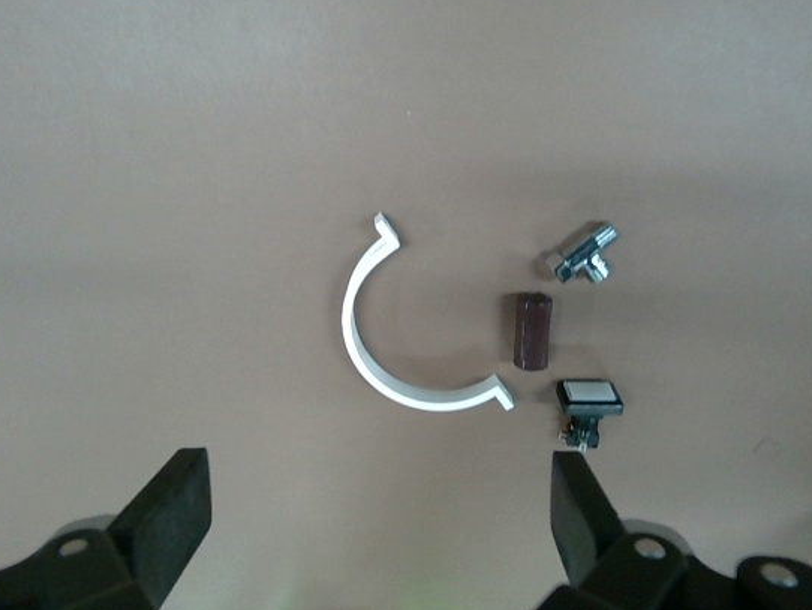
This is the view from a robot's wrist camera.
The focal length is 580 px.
How much should the end effector move right or left, up or down, and forward or back to get to the brown cylinder at column 534, row 306? Use a full sentence.
My fingers reach the brown cylinder at column 534, row 306 once I move 4.1 inches right, 0.0 inches up and 12.2 inches forward.
